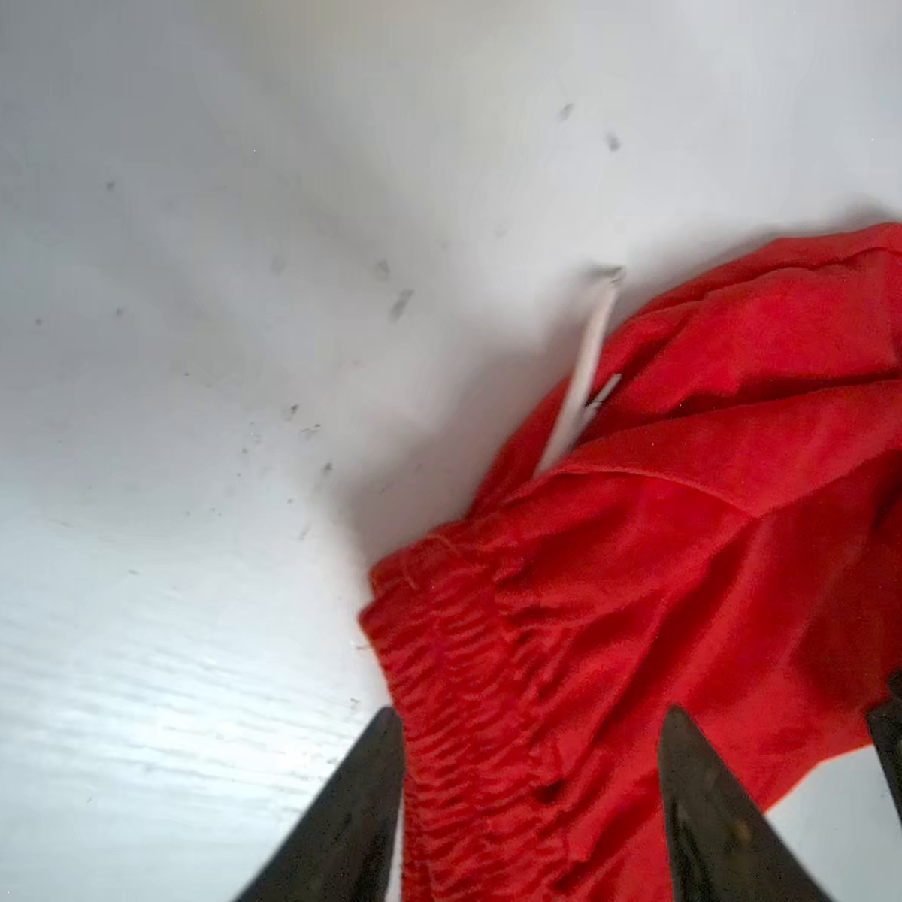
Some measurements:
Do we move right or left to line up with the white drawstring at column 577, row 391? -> Right
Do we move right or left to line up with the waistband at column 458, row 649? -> Left
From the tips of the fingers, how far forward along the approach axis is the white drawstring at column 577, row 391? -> 0.102 m
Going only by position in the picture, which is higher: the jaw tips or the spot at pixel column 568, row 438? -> The spot at pixel column 568, row 438
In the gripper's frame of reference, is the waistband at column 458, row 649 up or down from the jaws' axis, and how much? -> 0.028 m down
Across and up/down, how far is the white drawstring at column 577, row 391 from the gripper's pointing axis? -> 0.019 m to the right, 0.023 m up
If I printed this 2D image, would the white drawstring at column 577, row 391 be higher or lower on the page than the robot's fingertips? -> Higher
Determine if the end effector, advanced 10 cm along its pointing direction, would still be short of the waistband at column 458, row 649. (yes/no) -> No
